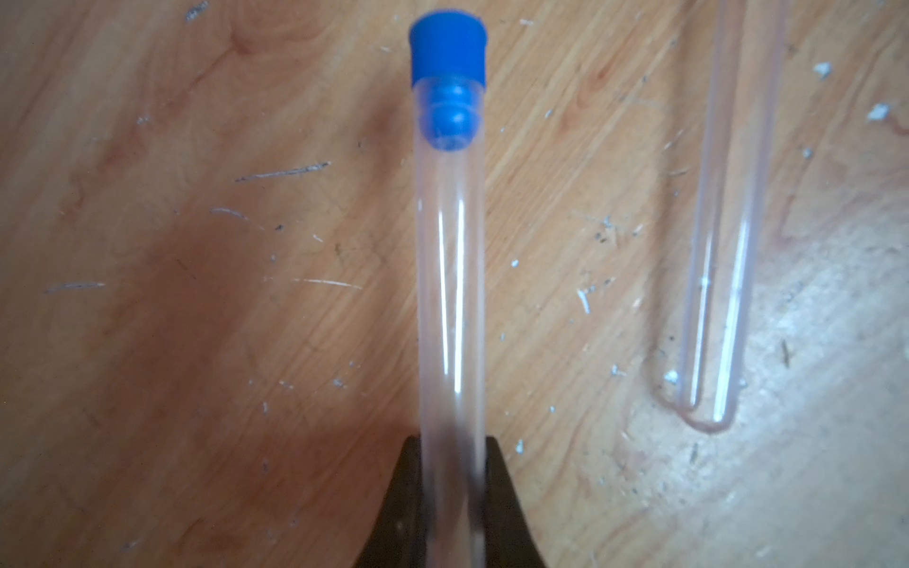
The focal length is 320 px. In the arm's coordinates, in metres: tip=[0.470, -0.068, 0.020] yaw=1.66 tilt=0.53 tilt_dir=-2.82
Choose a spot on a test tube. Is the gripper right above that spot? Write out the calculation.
Test tube: pixel (749, 22)
Spot straight below the gripper: (461, 451)
Gap right in the image ≈ 0.085 m
Gap up in the image ≈ 0.118 m
Image right, in the arm's axes = (cos(yaw), sin(yaw)) = (cos(1.66), sin(1.66)) = (-0.089, 0.996)
Image up, in the arm's axes = (-sin(yaw), cos(yaw)) = (-0.996, -0.089)
Move = gap right × image right + gap up × image up = 0.085 × (-0.089, 0.996) + 0.118 × (-0.996, -0.089) = (-0.125, 0.074) m
New position = tip + move = (0.470, -0.068) + (-0.125, 0.074) = (0.345, 0.006) m
Length of the move = √((-0.125)² + 0.074²) = 0.145 m
Lined up (within 0.02 m)? 0.145 ≥ 0.02, so no
